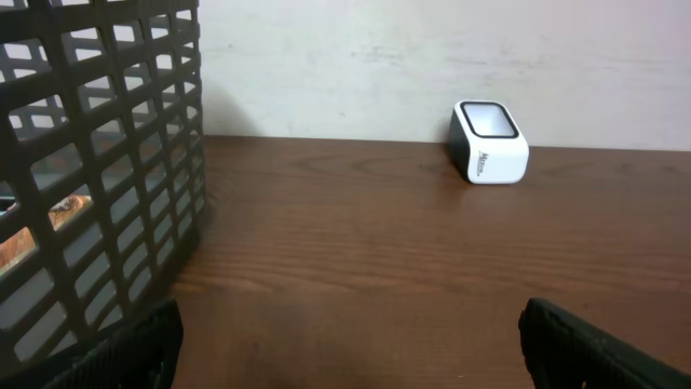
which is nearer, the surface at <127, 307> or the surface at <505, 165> surface at <127, 307>
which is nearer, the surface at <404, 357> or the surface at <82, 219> surface at <82, 219>
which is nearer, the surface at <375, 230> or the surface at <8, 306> surface at <8, 306>
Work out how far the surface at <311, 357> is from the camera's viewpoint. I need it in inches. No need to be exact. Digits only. 10
